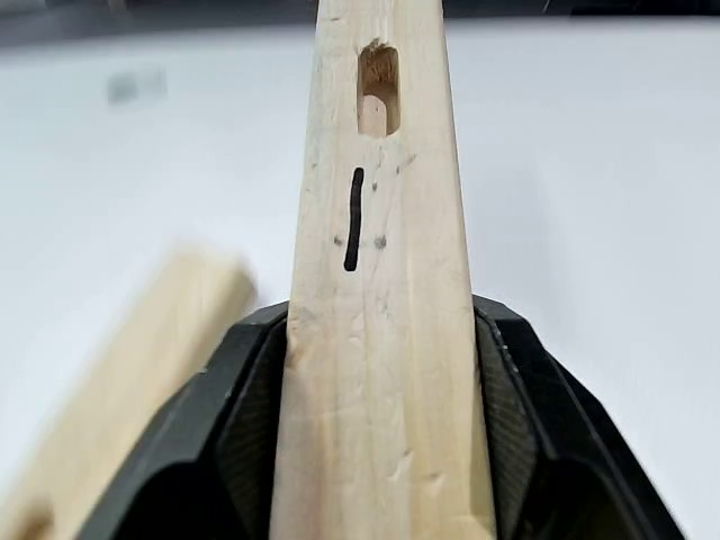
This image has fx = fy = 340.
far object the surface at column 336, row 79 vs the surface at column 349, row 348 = The surface at column 336, row 79.
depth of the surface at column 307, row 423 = 72 millimetres.
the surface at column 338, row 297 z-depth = 82 millimetres.
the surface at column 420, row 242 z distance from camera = 85 millimetres.
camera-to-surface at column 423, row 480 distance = 67 millimetres.
